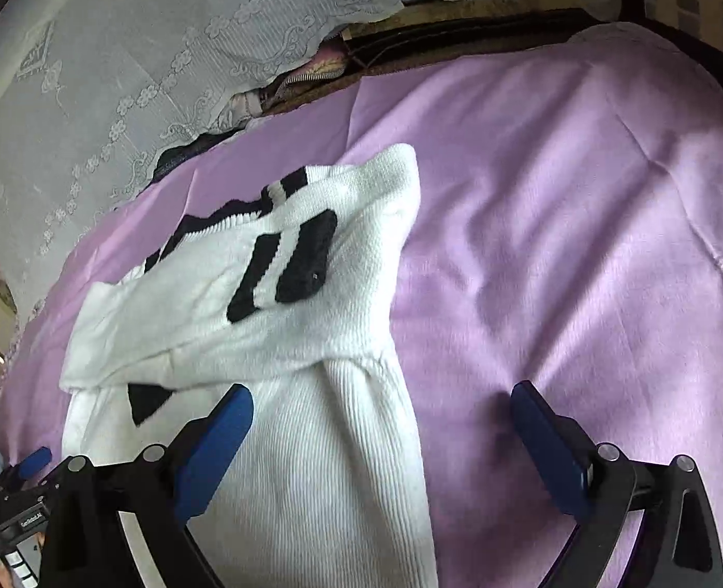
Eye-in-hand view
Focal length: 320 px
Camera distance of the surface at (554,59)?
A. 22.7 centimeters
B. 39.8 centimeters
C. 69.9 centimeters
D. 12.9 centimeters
A
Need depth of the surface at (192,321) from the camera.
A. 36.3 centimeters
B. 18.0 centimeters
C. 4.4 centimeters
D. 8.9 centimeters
B
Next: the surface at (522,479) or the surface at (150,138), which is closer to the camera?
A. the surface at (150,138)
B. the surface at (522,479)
B
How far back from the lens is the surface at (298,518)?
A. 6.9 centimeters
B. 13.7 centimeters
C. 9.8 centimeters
C
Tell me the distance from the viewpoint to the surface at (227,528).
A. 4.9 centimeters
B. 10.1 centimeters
B
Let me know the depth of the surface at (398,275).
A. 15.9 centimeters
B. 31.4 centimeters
A
